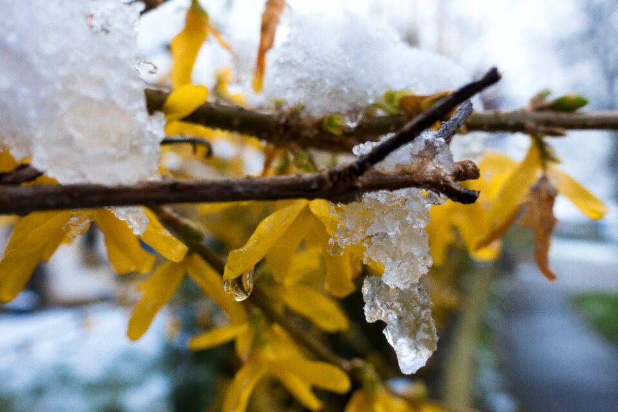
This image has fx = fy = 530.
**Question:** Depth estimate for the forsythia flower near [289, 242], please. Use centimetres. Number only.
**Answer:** 11.0

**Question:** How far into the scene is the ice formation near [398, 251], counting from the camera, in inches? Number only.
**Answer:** 3.5

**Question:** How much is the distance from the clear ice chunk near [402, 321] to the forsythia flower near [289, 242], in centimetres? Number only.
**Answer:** 3.0

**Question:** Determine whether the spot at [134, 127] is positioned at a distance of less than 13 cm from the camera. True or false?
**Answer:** True.

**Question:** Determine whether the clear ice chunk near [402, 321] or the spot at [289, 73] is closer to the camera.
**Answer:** clear ice chunk near [402, 321]

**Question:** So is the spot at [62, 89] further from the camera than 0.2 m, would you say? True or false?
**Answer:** False.

